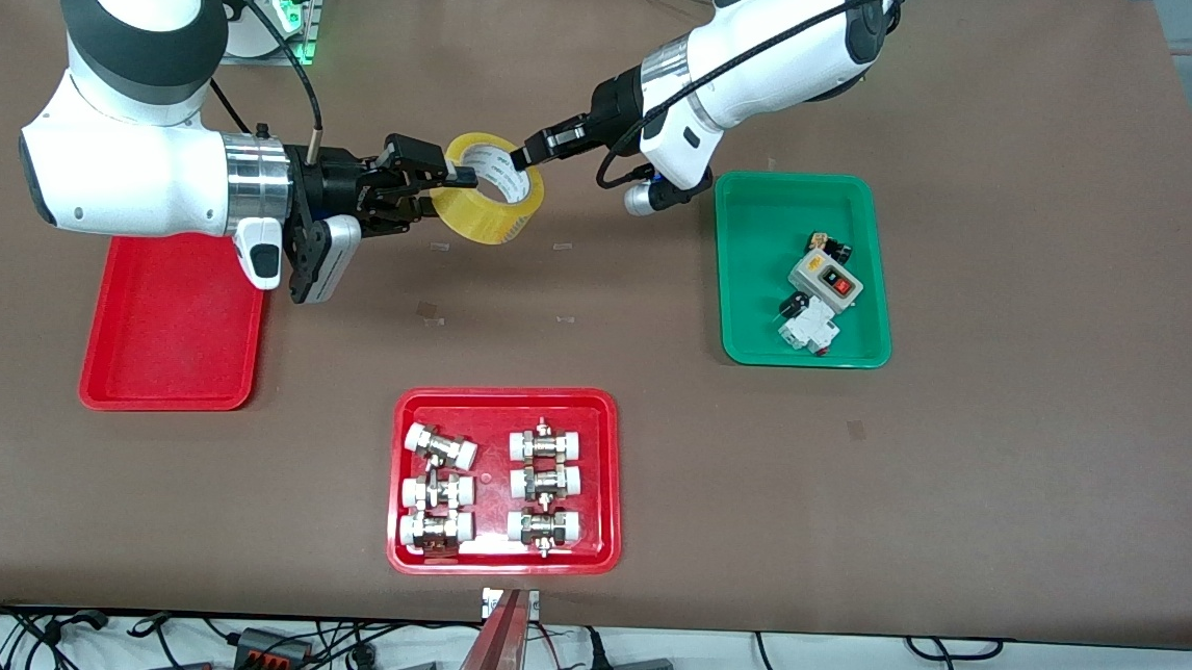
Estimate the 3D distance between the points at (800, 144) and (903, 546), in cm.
67.5
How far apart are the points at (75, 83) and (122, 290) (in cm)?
70.9
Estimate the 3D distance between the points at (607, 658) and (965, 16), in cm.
131.9
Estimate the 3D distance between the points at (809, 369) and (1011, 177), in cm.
53.0
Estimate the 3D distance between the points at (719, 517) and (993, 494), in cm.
41.6
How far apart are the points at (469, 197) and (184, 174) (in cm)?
25.7
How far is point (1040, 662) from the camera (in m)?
0.95
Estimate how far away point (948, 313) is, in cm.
110.9
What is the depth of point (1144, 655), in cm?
96.0
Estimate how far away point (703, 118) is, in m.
0.56
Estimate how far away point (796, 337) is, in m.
1.07
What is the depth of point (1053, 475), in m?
1.03
